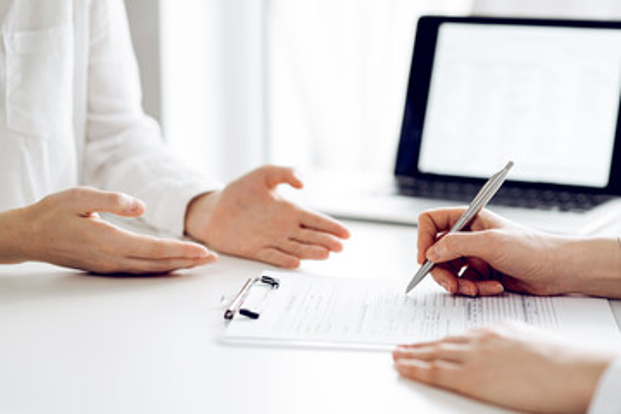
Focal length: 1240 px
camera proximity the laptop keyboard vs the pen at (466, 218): the pen
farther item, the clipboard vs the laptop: the laptop
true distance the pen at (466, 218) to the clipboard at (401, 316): 12cm
